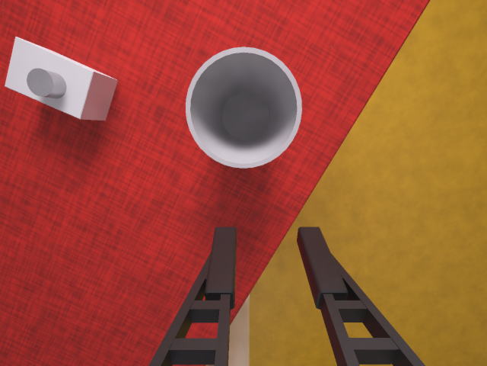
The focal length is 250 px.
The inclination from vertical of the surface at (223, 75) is 7°.
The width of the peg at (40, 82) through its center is 0.020m.
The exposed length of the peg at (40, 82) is 0.014m.
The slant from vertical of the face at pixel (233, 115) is 90°.
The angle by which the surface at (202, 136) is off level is 82°.
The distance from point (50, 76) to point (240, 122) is 0.153m.
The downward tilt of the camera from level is 78°.
